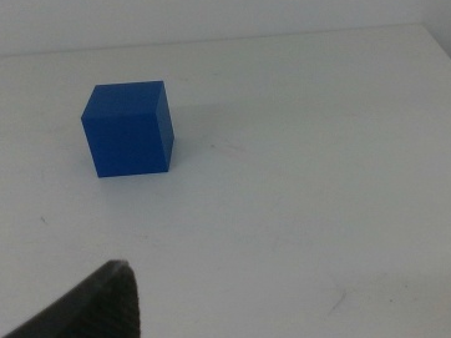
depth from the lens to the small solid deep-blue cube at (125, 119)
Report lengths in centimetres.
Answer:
38.6 centimetres.
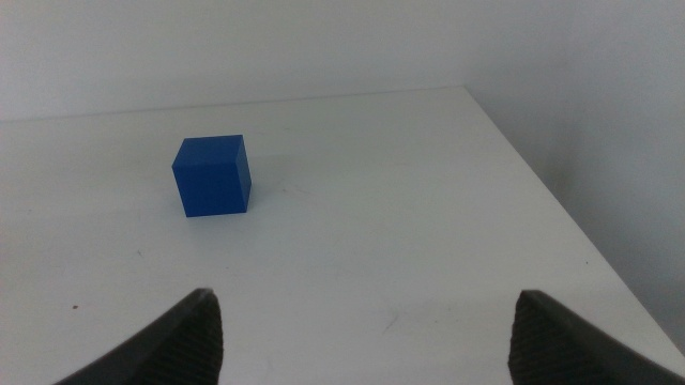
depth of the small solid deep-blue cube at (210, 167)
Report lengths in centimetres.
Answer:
38.7 centimetres.
